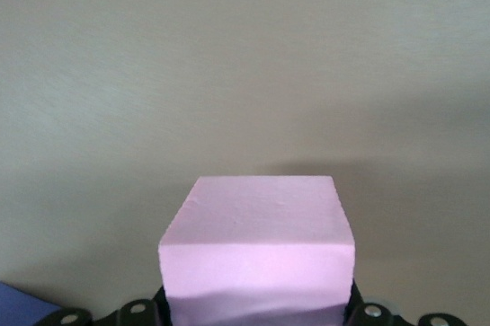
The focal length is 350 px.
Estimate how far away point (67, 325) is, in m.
0.10
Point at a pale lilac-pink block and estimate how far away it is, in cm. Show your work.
Pixel: (258, 249)
Opposite edges: (162, 271), (352, 271)
Size in the image = 352 - 162 = 190 px
Real size ≈ 6.1 cm
Depth = focal length × real size / size in the image = 350 × 6.1 / 190 = 11.2 cm
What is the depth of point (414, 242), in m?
0.23
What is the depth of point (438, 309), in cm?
24.1
